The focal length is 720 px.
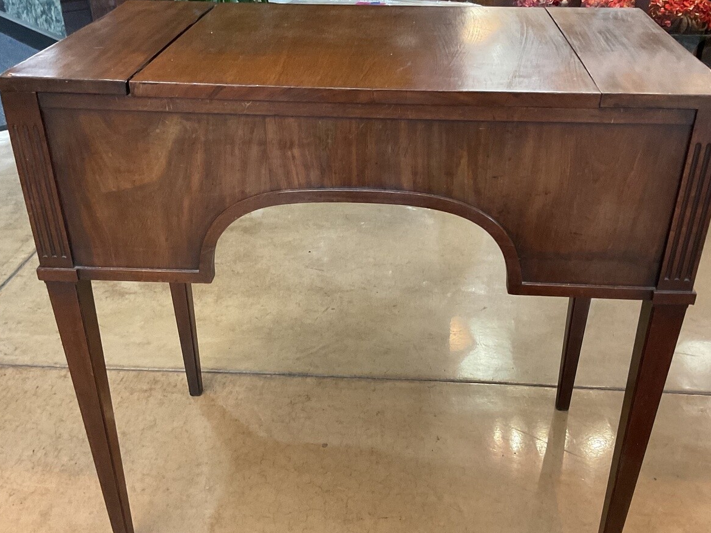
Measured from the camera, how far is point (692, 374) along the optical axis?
1.57m

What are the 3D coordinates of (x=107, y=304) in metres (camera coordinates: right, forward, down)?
(-0.63, 1.85, 0.10)

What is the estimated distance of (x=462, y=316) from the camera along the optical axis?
1.78m

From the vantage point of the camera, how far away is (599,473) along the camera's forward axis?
51.7 inches

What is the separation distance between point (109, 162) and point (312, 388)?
810 millimetres

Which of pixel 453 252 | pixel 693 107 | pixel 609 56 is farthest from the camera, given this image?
pixel 453 252

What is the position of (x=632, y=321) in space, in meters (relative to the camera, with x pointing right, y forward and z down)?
(0.68, 1.76, 0.13)

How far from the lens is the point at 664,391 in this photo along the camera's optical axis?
1.53m

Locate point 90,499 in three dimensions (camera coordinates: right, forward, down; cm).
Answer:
(-46, 127, 41)

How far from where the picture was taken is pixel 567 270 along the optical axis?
34.3 inches

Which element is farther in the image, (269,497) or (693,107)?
(269,497)

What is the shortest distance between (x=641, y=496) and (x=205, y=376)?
2.97 feet

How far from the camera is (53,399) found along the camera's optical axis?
1.51m

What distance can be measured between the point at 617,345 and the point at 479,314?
0.33m

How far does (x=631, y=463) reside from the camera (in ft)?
3.31

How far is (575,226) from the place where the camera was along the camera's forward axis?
841 millimetres

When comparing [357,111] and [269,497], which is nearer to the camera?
[357,111]

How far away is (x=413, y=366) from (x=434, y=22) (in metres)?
0.79

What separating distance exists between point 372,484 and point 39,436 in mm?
654

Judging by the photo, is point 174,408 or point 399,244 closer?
point 174,408

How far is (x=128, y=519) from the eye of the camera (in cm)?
115

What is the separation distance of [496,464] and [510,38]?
0.76 m

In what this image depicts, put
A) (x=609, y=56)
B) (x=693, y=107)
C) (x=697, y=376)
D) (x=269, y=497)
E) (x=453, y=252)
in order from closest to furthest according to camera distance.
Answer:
(x=693, y=107)
(x=609, y=56)
(x=269, y=497)
(x=697, y=376)
(x=453, y=252)
